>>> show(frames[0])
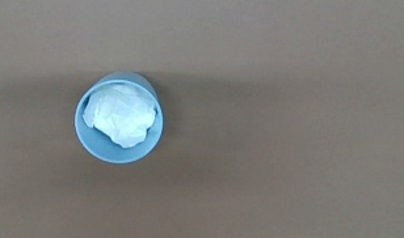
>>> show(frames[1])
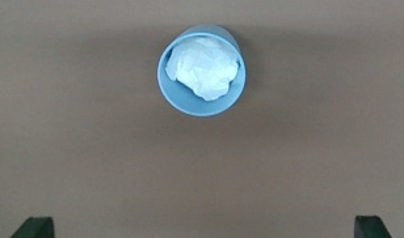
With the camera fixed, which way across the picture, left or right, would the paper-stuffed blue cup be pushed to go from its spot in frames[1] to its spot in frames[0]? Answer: Left.
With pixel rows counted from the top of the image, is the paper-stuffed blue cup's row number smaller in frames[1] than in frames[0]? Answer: Yes.
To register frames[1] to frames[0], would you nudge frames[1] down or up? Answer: Down.
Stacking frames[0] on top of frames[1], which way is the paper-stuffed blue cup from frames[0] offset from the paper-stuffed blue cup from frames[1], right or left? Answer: Left.
